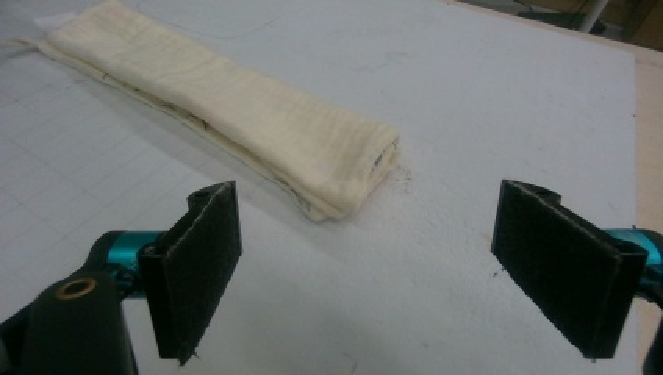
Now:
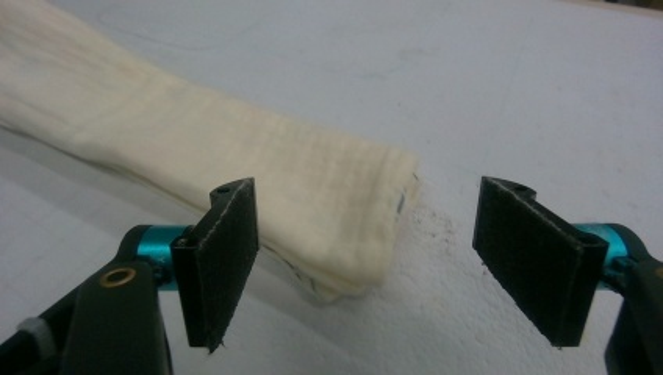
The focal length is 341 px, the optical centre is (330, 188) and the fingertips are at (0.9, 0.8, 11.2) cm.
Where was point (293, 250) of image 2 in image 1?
[297, 184]
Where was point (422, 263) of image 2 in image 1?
[387, 196]
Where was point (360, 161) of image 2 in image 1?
[356, 130]
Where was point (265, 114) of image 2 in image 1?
[292, 90]
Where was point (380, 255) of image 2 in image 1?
[357, 188]
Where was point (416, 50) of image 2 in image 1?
[400, 53]
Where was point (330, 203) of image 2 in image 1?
[329, 157]
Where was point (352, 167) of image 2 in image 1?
[349, 134]
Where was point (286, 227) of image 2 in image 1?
[296, 166]
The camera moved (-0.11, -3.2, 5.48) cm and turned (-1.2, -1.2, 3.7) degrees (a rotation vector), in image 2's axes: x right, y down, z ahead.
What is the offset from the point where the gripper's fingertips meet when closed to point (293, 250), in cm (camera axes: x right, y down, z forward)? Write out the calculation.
In image 1: (297, 184)
Lens distortion: small
Without the rotation = (297, 184) rotated by (1.2, 1.2, -3.7) degrees = (304, 179)
Parallax in y = 179 - 250 = -71 px
Pixels from centre = 179 - 188 = -9 px
Depth = (focal length * move down - pixels from centre * move ahead) / parallax = (341 * (-3.2) - (-9) * 5.48) / (-71) = (-1091.2 - (-49.32)) / (-71) = -1041.88 / (-71) = 14.7 cm
Right of the camera = (x - centre x) * depth / focal length = (293 - 330) * 14.7 / 341 = -1.6 cm
Down from the camera = (y - centre y) * depth / focal length = (250 - 188) * 14.7 / 341 = 2.7 cm
From the fingertips = (right, down, depth) - fingertips = (-1.6, 2.7, 14.7) - (0.9, 0.8, 11.2) = (-2.5, 1.9, 3.5) cm
Would closing now pinch that exact spot? no
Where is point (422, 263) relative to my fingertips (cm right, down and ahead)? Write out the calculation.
In image 1: (387, 196)
Lens distortion: small
Without the rotation = (387, 196) rotated by (1.2, 1.2, -3.7) degrees = (395, 185)
Parallax in y = 185 - 263 = -78 px
Pixels from centre = 185 - 188 = -3 px
Depth = (focal length * move down - pixels from centre * move ahead) / parallax = (341 * (-3.2) - (-3) * 5.48) / (-78) = (-1091.2 - (-16.44)) / (-78) = -1074.76 / (-78) = 13.8 cm
Right of the camera = (x - centre x) * depth / focal length = (422 - 330) * 13.8 / 341 = 3.7 cm
Down from the camera = (y - centre y) * depth / focal length = (263 - 188) * 13.8 / 341 = 3.0 cm
From the fingertips = (right, down, depth) - fingertips = (3.7, 3.0, 13.8) - (0.9, 0.8, 11.2) = (2.8, 2.2, 2.6) cm
Would closing now pinch that exact spot? no
